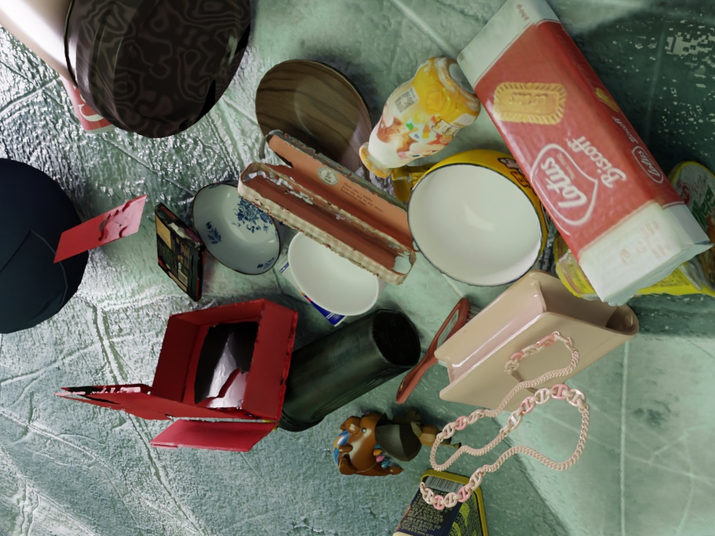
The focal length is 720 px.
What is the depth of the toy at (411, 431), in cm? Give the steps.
Edges: (381, 415), (420, 448)
Real size across the line of sight ≈ 5.9 cm
Size in the image = √((420 - 381)² + (448 - 415)²) = 51 px
Distance from the camera = focal length × real size / size in the image = 720 × 5.9 / 51 = 83.3 cm
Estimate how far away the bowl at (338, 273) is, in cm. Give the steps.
Edges: (287, 254), (375, 305)
Real size across the line of sight ≈ 10.4 cm
Size in the image = √((375 - 287)² + (305 - 254)²) = 102 px
Distance from the camera = focal length × real size / size in the image = 720 × 10.4 / 102 = 73.4 cm
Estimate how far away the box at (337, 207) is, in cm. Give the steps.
Edges: (249, 163), (415, 260)
Real size across the line of sight ≈ 17.7 cm
Size in the image = √((415 - 249)² + (260 - 163)²) = 192 px
Distance from the camera = focal length × real size / size in the image = 720 × 17.7 / 192 = 66.4 cm
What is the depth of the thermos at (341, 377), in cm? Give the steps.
Edges: (279, 420), (419, 336)
Real size across the line of sight ≈ 18.5 cm
Size in the image = √((419 - 279)² + (420 - 336)²) = 163 px
Distance from the camera = focal length × real size / size in the image = 720 × 18.5 / 163 = 81.7 cm
